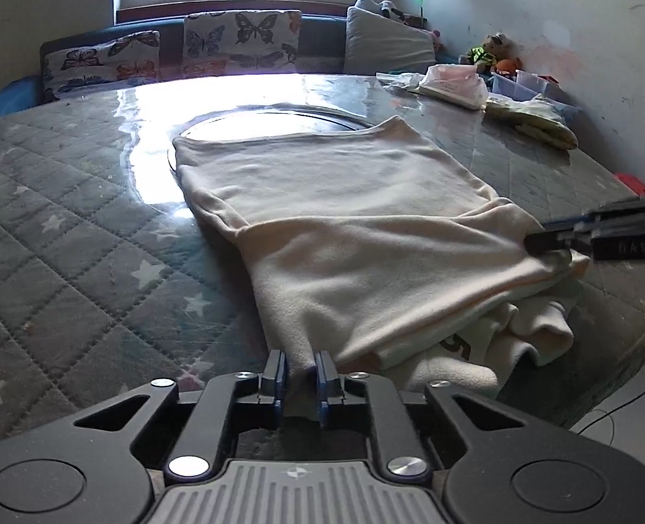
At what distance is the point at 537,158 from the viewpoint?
49.6cm

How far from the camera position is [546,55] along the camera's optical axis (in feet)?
4.962

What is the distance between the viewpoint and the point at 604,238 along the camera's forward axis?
0.183 metres

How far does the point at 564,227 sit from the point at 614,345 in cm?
10.3

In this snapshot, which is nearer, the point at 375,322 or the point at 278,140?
the point at 375,322

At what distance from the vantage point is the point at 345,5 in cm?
219.1

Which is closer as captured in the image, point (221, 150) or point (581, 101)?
point (221, 150)

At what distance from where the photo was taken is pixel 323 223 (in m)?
0.231

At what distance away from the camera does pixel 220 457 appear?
0.203 ft

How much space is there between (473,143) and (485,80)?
1.646 m

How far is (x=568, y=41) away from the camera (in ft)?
4.434

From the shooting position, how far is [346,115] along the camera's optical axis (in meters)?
0.503

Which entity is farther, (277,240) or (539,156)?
(539,156)

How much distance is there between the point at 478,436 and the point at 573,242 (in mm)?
214

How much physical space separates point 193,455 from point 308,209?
244mm

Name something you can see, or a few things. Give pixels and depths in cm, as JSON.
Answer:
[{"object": "cream shirt", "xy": [347, 227], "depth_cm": 23.3}, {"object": "round metal-rimmed inset", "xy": [266, 121], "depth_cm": 45.4}]

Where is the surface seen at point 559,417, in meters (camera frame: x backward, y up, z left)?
(-0.173, -0.090, -0.141)

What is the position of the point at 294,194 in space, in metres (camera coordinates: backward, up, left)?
(-0.314, 0.058, 0.024)
